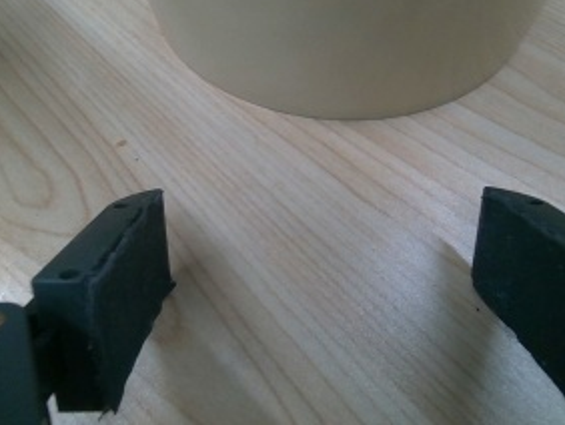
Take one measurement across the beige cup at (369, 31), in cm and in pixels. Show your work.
Real size ~ 10.6 cm
Edge pixels: (163, 31), (525, 31)
Size in the image = 525 - 163 = 362 px
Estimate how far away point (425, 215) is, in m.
0.11
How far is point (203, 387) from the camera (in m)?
0.09
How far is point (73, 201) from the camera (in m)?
0.11
